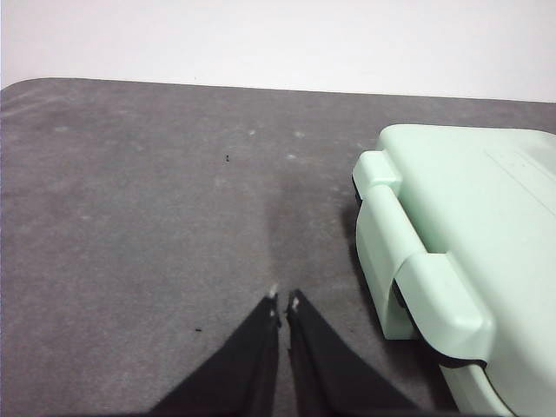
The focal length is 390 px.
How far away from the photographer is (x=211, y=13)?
2.017 feet

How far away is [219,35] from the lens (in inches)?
24.94

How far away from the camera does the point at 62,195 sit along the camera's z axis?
0.365 m

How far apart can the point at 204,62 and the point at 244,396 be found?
65.9 cm

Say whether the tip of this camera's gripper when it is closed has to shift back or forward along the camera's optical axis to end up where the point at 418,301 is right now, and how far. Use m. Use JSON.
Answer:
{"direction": "forward", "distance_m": 0.069}

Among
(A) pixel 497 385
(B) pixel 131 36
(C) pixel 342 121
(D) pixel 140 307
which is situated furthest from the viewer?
(B) pixel 131 36

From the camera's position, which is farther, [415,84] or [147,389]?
[415,84]

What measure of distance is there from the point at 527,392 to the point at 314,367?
12.1cm

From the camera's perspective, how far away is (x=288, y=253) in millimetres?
321

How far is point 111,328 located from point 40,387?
1.85 inches

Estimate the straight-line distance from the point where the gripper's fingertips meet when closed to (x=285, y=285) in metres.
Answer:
0.169

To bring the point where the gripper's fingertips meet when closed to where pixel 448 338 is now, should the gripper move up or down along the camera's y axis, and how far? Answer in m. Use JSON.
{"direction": "down", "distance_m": 0.027}

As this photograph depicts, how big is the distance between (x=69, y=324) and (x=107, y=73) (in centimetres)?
52.7

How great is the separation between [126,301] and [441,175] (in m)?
0.227

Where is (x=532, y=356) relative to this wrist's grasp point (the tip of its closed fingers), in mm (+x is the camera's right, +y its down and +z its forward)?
(94, 27, 29)

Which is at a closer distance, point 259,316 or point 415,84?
point 259,316

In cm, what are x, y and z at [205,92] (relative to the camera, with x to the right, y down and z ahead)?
(-13.0, -19.1, 65.0)

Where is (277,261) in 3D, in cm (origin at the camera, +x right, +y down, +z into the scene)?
(-0.6, 4.2, 31.1)

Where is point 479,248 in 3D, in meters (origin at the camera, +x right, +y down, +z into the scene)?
(0.098, 0.020, 0.199)

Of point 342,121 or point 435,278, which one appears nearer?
point 435,278

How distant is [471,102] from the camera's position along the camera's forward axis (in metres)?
0.705

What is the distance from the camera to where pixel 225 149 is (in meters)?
0.472

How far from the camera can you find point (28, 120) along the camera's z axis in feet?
1.647

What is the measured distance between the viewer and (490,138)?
1.058 feet

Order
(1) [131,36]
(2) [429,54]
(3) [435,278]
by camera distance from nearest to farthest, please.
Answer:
(3) [435,278]
(1) [131,36]
(2) [429,54]

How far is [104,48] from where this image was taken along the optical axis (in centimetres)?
63.2

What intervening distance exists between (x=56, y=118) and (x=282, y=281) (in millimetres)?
402
